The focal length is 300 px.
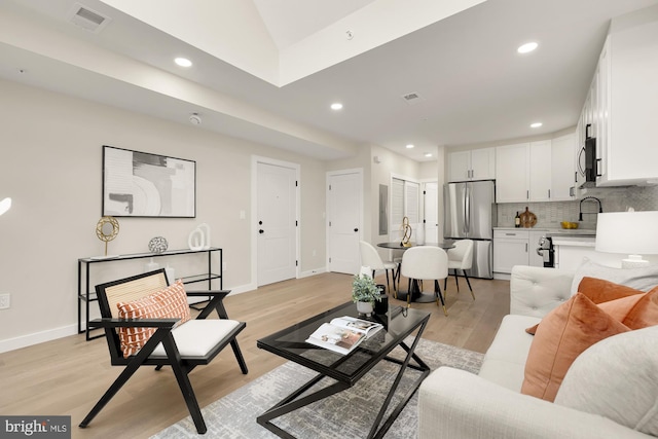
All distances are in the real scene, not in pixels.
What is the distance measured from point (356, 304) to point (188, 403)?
1.17 metres

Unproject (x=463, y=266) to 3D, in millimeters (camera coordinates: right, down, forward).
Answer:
(1789, 630, 3969)

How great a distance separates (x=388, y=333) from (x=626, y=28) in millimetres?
2708

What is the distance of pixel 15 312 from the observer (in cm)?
259

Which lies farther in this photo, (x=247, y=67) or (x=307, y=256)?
(x=307, y=256)

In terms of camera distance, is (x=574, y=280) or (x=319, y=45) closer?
(x=574, y=280)

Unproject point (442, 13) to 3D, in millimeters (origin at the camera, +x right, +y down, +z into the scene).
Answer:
(813, -1472, 2131)

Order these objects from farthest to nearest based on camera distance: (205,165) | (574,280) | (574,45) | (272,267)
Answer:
(272,267) → (205,165) → (574,45) → (574,280)

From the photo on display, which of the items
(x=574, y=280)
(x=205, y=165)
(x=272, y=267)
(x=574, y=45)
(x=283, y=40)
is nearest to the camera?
(x=574, y=280)

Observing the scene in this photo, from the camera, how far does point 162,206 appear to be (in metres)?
3.55

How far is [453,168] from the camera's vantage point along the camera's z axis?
19.0ft

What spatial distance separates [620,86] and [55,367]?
463 cm

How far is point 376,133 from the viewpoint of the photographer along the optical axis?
4.94m

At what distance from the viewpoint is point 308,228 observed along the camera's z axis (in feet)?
18.6

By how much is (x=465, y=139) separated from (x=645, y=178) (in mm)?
3382

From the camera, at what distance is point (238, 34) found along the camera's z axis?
9.12 ft

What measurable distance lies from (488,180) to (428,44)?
3663 millimetres

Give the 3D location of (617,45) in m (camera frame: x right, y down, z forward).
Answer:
(2.07, -1.24, 2.13)

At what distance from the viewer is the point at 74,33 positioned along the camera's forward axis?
2.27 metres

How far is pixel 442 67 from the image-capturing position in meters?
2.79

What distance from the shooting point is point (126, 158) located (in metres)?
3.24

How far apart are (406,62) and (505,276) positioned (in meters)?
4.18

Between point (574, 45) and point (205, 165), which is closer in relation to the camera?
point (574, 45)
